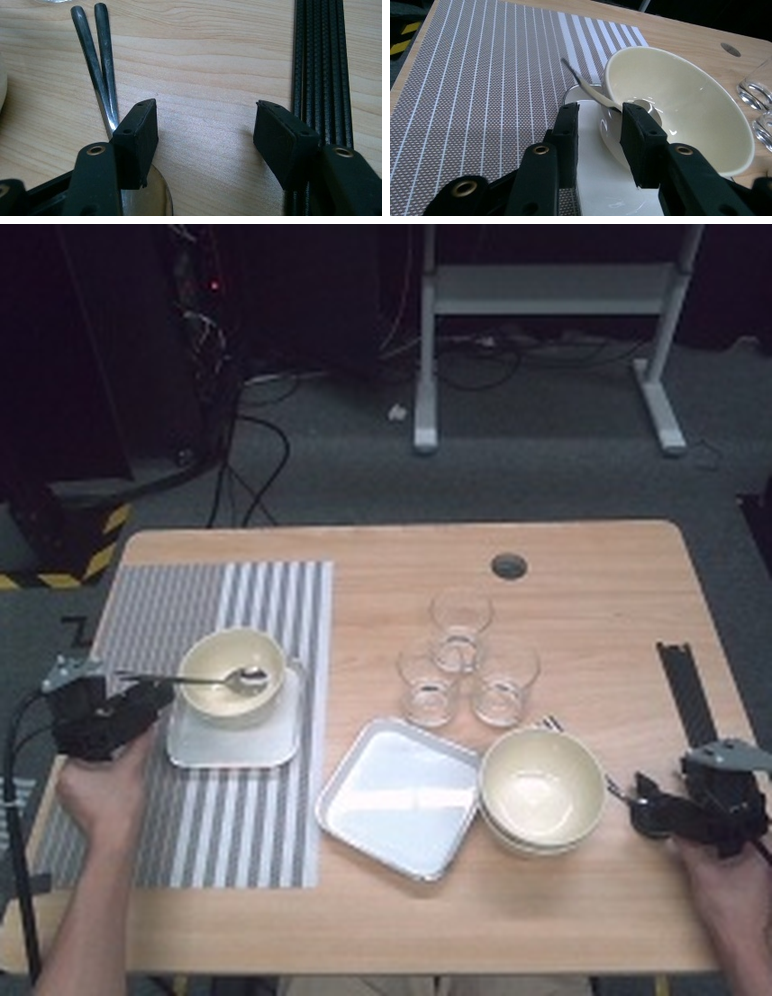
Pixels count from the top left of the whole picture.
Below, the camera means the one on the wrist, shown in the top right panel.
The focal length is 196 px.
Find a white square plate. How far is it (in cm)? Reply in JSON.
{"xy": [593, 175], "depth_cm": 16.2}
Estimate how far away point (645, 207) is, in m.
0.158
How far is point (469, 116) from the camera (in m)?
0.162
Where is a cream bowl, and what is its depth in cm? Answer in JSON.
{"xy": [682, 104], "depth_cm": 19.9}
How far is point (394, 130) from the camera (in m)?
0.140
